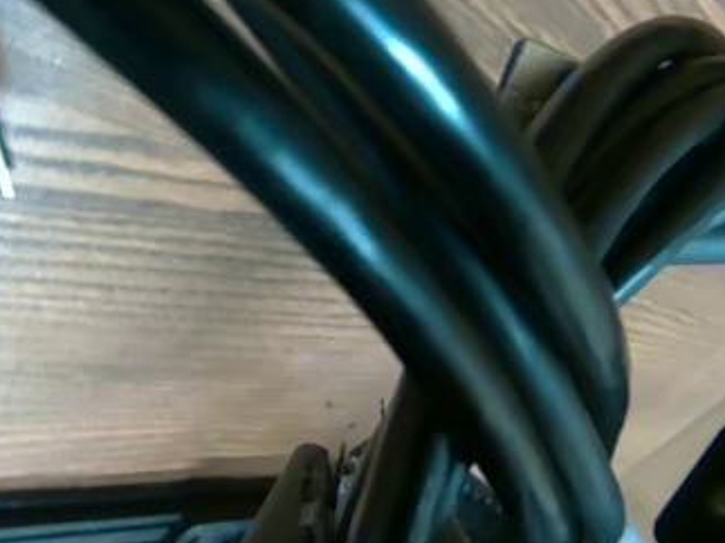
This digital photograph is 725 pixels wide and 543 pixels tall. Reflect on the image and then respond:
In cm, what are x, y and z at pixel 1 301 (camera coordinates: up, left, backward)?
(-1.0, 12.4, -25.1)

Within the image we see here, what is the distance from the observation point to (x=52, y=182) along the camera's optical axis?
0.222m

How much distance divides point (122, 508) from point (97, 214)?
0.651 feet

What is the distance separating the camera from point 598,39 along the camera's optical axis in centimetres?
27.4

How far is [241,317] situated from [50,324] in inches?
3.06

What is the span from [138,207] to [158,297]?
5.0 centimetres

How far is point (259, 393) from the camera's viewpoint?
0.372 m

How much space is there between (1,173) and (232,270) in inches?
3.89

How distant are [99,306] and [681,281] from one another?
389 mm

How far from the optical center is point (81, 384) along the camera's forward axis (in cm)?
30.5

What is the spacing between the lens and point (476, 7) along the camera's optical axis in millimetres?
238

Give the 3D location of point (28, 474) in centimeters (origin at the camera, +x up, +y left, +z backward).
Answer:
(-9.2, 15.3, -34.0)

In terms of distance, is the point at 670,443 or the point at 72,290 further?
the point at 670,443

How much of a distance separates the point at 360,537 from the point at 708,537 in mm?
154

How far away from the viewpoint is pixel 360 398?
425mm

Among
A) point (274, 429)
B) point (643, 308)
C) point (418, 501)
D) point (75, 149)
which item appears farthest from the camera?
point (643, 308)

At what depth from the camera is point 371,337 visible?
379mm

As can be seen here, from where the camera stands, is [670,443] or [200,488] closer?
[200,488]

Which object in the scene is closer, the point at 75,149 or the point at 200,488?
the point at 75,149

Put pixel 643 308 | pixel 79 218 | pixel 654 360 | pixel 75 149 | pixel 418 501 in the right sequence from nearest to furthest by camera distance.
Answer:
pixel 418 501 < pixel 75 149 < pixel 79 218 < pixel 643 308 < pixel 654 360

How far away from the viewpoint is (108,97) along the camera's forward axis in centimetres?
20.8

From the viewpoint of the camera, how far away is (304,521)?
0.239 ft

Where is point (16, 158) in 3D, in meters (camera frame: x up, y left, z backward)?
(0.033, 0.100, -0.211)
